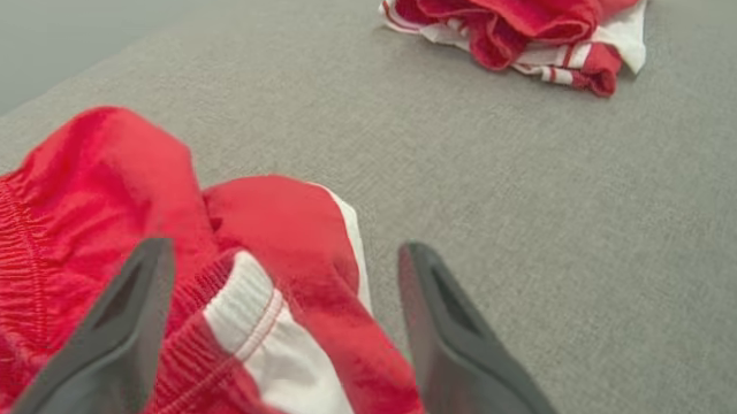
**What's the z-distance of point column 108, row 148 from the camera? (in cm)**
22.1 centimeters

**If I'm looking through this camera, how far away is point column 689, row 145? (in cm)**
36.4 centimeters

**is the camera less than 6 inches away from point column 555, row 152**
No

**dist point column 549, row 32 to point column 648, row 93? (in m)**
0.080 meters

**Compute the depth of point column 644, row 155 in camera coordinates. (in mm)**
350 millimeters

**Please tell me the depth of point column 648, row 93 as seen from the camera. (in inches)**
15.7 inches

